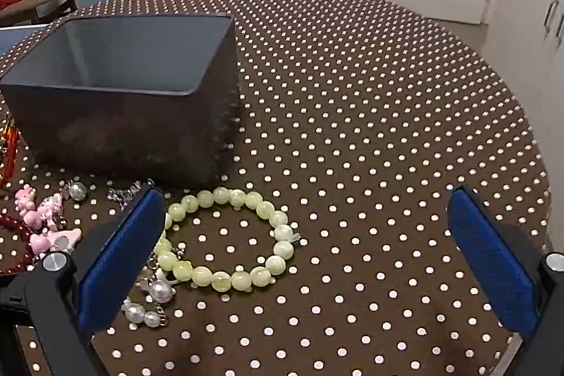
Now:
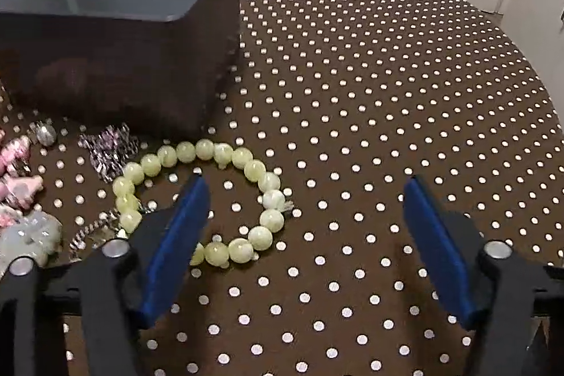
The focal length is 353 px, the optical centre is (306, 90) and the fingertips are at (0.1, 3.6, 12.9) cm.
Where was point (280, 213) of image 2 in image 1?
[289, 243]
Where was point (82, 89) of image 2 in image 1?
[105, 149]
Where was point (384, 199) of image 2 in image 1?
[376, 224]
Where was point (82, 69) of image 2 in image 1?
[102, 133]
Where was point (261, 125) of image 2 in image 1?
[266, 170]
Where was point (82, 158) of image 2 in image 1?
[113, 209]
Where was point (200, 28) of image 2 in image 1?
[208, 94]
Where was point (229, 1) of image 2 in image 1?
[229, 63]
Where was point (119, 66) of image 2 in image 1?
[141, 131]
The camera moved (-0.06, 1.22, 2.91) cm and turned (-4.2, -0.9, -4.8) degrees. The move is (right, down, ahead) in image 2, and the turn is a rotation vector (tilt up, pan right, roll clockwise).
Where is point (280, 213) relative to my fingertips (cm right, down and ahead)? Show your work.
In image 1: (289, 243)
Lens distortion: small
Without the rotation = (289, 243) rotated by (4.2, 0.9, 4.8) degrees = (284, 211)
Shift in x = 284 - 280 = 4 px, too small to triangulate
Depth by eye: about 13.5 cm
Right of the camera: about -1.0 cm
Down from the camera: about 4.9 cm
From the fingertips = (right, down, depth) - fingertips = (-1.0, 4.9, 13.5) - (0.1, 3.6, 12.9) = (-1.1, 1.3, 0.6) cm
Is that point where the fingertips would close? maybe
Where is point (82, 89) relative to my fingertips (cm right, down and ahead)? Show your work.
In image 1: (105, 149)
Lens distortion: too large to triangulate
Depth by eye: about 15.0 cm
Right of the camera: about -11.1 cm
Down from the camera: about -0.1 cm
From the fingertips = (right, down, depth) - fingertips = (-11.1, -0.1, 15.0) - (0.1, 3.6, 12.9) = (-11.2, -3.7, 2.1) cm
Is that point where the fingertips would close? no
